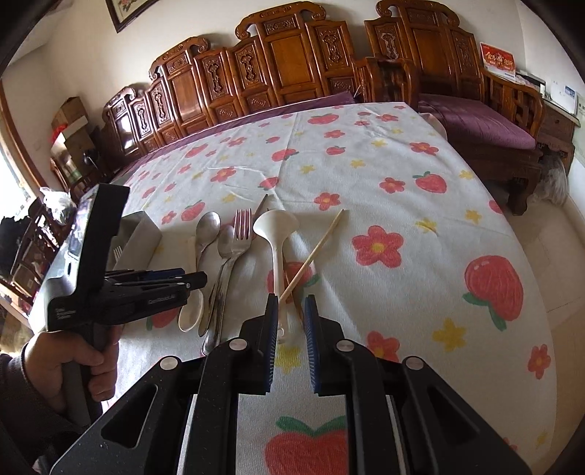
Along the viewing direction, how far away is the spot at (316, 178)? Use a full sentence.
From the viewpoint of this photo, the spot at (316, 178) is 32.8 cm away.

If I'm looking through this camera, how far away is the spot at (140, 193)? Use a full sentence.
Seen from the camera, the spot at (140, 193) lies at a depth of 52.9 cm.

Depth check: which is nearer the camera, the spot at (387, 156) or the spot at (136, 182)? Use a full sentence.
Of the spot at (387, 156) and the spot at (136, 182), nearest the camera position is the spot at (387, 156).

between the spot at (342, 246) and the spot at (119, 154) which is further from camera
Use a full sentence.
In this photo, of the spot at (342, 246) and the spot at (119, 154), the more distant one is the spot at (119, 154).

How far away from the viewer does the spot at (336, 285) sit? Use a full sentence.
In this image, the depth of the spot at (336, 285) is roughly 20.9 cm.

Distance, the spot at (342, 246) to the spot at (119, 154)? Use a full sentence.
The segment joining the spot at (342, 246) and the spot at (119, 154) has a length of 213.9 cm.

